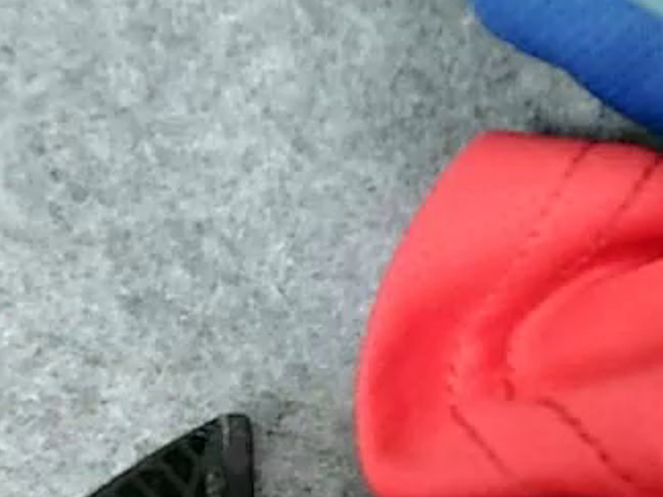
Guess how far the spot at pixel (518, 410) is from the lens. 0.099 m
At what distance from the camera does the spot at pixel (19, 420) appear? 0.120 m
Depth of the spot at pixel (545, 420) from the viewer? 0.098 m
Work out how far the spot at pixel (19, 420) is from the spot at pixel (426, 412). 0.055 m
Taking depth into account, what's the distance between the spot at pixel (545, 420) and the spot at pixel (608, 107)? 0.039 m
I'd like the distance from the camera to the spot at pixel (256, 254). 0.117 m
